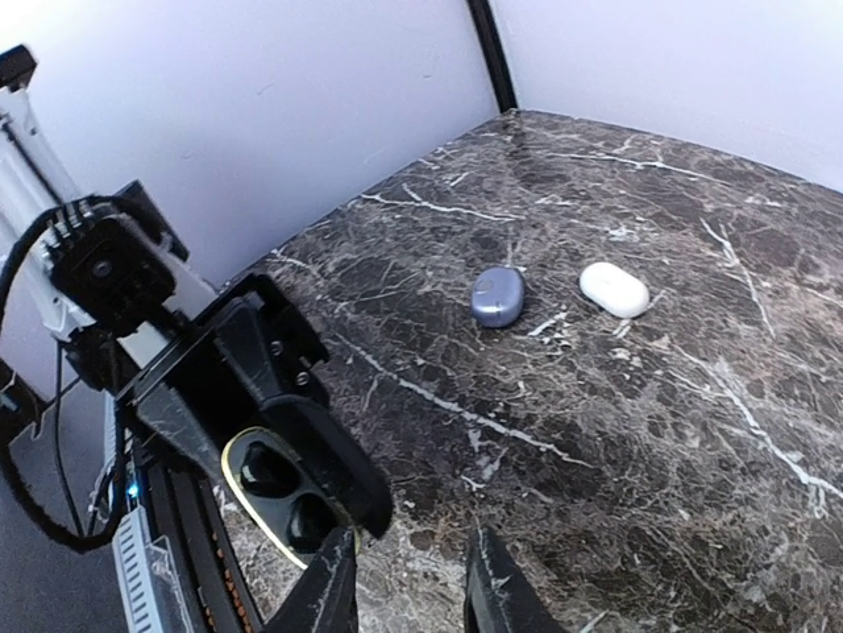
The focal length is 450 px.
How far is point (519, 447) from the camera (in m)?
0.298
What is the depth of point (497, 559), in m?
0.075
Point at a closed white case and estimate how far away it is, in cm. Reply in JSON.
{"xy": [615, 289], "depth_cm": 34.4}
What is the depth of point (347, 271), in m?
0.535
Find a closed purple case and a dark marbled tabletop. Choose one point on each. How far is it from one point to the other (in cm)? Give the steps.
Closed purple case: at (499, 294), depth ≈ 38.1 cm
Dark marbled tabletop: at (632, 437), depth ≈ 27.1 cm
Offset across the image ≈ 12.4 cm
Depth offset = 38.1 − 27.1 = 11.0 cm
Total distance = √(offset across the image² + depth offset²) = √(12.4² + 11.0²) = 16.6 cm
